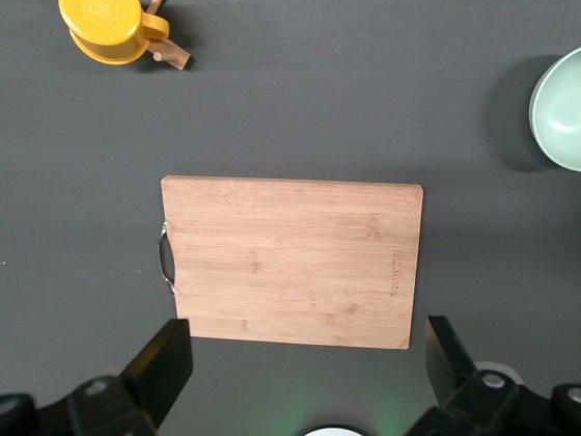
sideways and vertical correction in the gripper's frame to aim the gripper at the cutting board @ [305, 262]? You'd move 2.9 cm to the left and 6.3 cm down.
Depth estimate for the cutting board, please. The depth is 53.1 cm.
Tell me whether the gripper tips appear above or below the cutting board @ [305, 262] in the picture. In the picture, the gripper tips are below the cutting board @ [305, 262].
